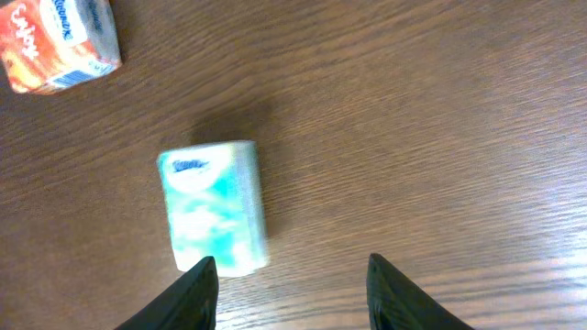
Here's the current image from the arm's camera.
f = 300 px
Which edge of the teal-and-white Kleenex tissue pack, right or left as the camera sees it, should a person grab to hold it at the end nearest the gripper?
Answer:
Right
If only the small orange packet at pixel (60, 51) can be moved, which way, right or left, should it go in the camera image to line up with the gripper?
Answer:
Right
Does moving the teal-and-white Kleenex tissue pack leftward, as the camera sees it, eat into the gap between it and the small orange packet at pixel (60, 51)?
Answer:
Yes
